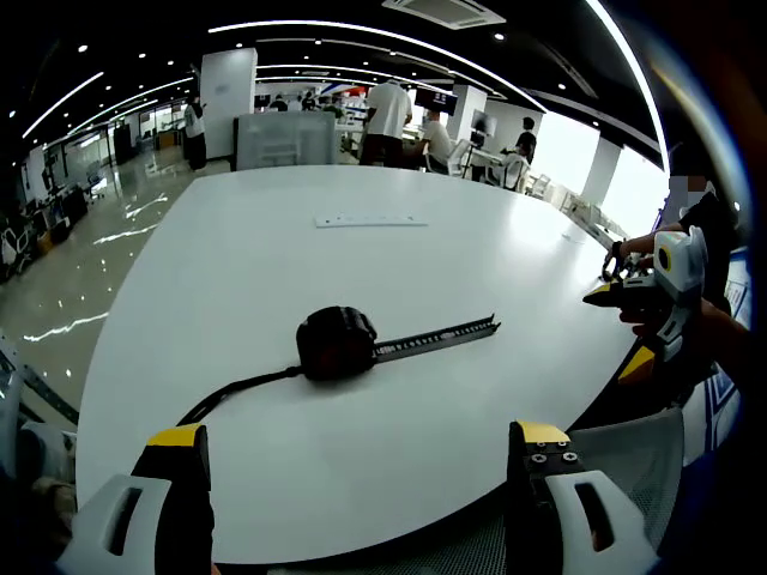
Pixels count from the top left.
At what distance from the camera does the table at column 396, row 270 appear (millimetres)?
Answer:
Roughly 452 millimetres.
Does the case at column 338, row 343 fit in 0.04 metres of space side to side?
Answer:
No.
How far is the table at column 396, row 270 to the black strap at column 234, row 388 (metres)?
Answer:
0.325 metres or so.
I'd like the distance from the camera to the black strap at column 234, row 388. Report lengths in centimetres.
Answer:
The depth is 25.2 centimetres.
